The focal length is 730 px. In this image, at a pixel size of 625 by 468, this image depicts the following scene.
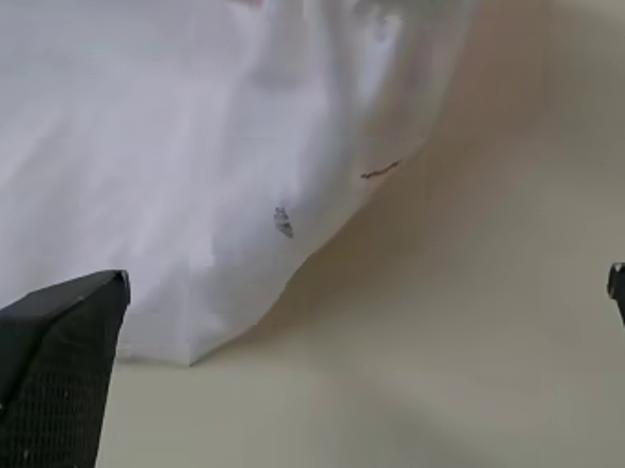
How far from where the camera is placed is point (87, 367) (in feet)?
0.27

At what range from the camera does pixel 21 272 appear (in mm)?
199

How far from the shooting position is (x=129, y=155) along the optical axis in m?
0.21

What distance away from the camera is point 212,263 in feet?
0.54

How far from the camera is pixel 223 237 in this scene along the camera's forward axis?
6.33 inches

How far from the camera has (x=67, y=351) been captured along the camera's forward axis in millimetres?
77

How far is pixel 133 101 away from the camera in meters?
0.22

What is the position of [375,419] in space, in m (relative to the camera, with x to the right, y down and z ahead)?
(0.013, 0.039, 0.152)

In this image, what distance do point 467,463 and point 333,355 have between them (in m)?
0.04

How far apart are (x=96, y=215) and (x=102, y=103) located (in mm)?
43

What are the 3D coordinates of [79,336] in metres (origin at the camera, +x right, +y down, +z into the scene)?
(-0.026, 0.012, 0.081)

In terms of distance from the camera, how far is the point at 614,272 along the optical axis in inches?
4.11

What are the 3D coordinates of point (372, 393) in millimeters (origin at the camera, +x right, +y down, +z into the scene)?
(13, 34, 155)

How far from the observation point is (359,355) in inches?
6.26
